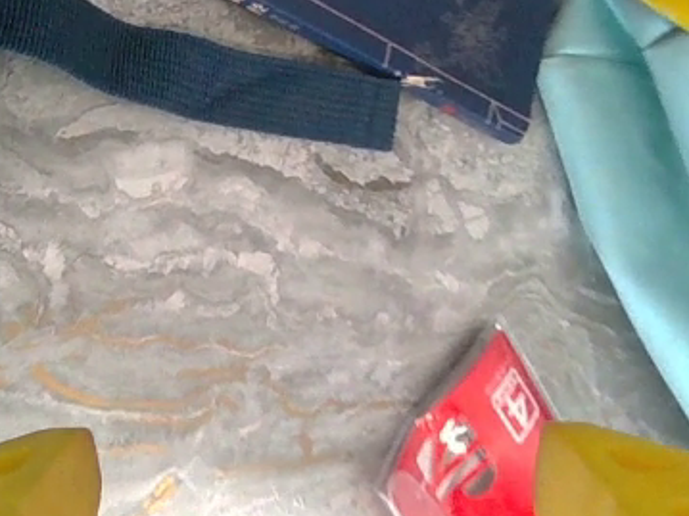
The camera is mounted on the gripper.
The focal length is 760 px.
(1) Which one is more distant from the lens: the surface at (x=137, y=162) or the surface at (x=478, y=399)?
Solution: the surface at (x=478, y=399)
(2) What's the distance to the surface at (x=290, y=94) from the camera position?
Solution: ~8.9 inches
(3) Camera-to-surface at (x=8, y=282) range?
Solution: ~7.3 inches
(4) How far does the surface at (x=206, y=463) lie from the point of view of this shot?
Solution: ~8.6 inches
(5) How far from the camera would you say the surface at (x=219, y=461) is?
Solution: ~8.7 inches
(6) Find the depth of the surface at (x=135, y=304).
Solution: ~8.1 inches
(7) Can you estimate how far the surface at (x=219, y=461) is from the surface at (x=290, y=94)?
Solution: ~4.3 inches
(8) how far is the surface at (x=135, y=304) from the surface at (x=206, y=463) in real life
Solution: ~2.0 inches
